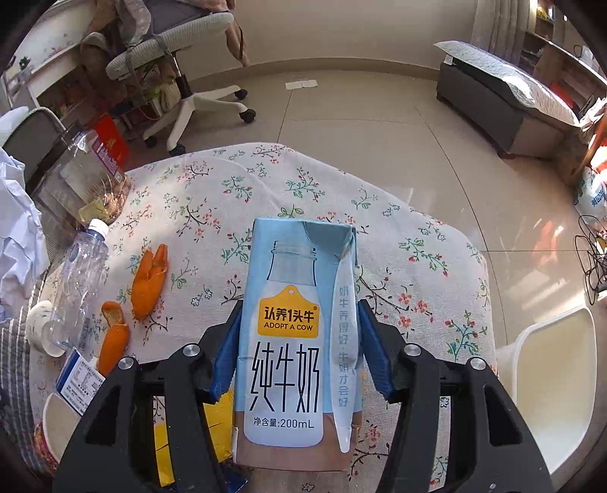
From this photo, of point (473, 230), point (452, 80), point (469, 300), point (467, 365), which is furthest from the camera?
point (452, 80)

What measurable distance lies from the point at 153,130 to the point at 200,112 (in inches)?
10.42

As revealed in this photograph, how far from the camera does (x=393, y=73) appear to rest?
3.689 ft

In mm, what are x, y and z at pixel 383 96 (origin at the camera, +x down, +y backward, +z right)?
(-729, -910, 386)

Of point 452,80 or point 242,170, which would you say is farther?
point 452,80

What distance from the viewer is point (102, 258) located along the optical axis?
0.23m

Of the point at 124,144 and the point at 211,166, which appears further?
the point at 124,144

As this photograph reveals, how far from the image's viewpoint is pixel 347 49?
3.458ft

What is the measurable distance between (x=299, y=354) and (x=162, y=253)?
0.19m

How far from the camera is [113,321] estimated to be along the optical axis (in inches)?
7.00

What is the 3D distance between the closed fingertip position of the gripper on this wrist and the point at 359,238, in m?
0.11

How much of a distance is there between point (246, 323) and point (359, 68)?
5.343ft

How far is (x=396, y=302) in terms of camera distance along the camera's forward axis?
0.17 meters

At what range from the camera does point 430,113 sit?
0.82 meters

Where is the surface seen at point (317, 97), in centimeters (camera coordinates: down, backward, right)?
(-69.6, -92.5, 6.3)

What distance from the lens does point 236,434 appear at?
64mm

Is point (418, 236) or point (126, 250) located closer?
point (418, 236)

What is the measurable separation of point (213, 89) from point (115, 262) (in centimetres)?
148.4

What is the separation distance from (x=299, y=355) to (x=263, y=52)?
1665 mm

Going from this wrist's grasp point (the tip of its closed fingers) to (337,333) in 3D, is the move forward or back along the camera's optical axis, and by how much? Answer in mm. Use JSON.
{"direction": "back", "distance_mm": 39}

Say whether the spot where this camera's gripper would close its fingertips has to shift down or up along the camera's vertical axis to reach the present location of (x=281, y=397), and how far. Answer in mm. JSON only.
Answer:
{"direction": "down", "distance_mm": 20}

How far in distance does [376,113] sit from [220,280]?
0.93 metres

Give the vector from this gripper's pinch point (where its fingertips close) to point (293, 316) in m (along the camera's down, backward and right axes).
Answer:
(-0.009, 0.037, -0.005)

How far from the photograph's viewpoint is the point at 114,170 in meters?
0.26

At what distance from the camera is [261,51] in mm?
1090

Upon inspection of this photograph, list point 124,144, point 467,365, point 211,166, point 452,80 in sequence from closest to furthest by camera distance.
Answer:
point 467,365
point 211,166
point 452,80
point 124,144

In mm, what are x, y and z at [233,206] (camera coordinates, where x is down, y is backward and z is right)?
(-45, -246, -77)
